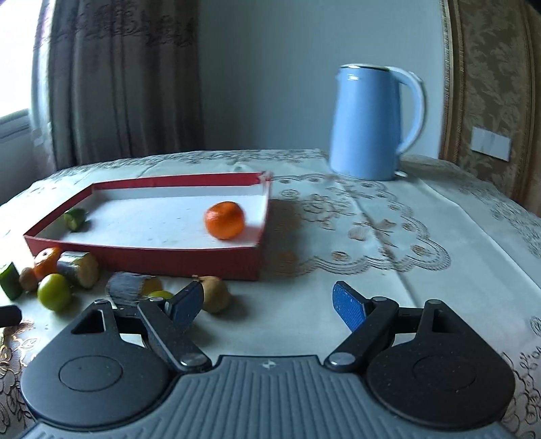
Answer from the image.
Operator: Could you check which is nearer to the camera, the spot at pixel (159,139) or the spot at pixel (248,175)? Format: JSON
Robot: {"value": "spot at pixel (248,175)"}
Operator: Does the gap between the lens and the spot at pixel (245,125) exceed 2m? Format: JSON
Robot: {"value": false}
Operator: If I'm looking through this camera, how far away is the spot at pixel (397,172) in meters? Format: JSON
Robot: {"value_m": 0.45}
Operator: Out of the spot at pixel (344,153) and the spot at pixel (68,224), which one is the farther away? Format: JSON
Robot: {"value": "spot at pixel (344,153)"}
Operator: Work out how far the spot at pixel (163,201) is from the spot at pixel (344,153). Answer in meters. Format: JSON
Robot: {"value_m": 0.34}
Operator: What's the depth to the spot at pixel (163,201) in meters? Format: JSON
Robot: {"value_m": 0.36}
